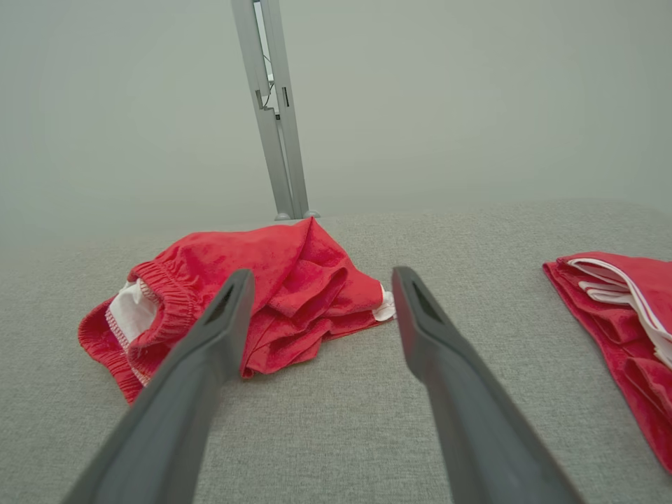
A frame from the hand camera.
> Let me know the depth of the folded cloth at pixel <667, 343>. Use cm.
23.0
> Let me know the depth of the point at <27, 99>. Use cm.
66.4
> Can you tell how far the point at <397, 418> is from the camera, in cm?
22.3
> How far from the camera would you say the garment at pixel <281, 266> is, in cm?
26.9
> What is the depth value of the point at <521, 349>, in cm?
26.0
